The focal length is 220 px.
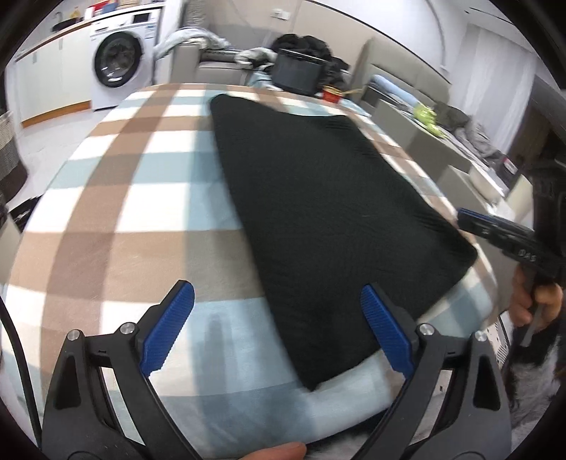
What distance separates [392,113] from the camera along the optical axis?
0.936m

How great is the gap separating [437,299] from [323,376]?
0.161 meters

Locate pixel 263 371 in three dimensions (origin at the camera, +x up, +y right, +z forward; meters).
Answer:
(-0.100, -0.009, 0.124)

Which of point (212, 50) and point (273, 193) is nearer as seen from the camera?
point (273, 193)

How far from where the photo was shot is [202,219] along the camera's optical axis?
203 millimetres

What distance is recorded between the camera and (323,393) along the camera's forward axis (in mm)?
117

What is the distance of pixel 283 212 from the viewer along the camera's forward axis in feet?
0.706

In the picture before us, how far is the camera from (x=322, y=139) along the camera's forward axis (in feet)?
1.115

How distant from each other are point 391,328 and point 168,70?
1.967 meters

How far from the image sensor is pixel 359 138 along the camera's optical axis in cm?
36.8

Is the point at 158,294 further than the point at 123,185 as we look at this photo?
No

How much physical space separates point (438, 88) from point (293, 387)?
5.174 meters

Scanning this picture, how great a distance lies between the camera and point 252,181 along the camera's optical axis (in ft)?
0.773

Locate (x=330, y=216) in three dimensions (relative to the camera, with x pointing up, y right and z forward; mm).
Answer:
(7, 58, 229)

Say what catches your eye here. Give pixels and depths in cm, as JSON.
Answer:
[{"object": "plaid-covered counter", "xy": [117, 198], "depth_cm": 19.3}, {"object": "black garment", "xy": [318, 198], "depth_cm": 24.2}]

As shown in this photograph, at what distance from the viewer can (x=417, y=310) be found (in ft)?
0.576

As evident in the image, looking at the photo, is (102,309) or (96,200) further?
(96,200)

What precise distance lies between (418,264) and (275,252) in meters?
0.169
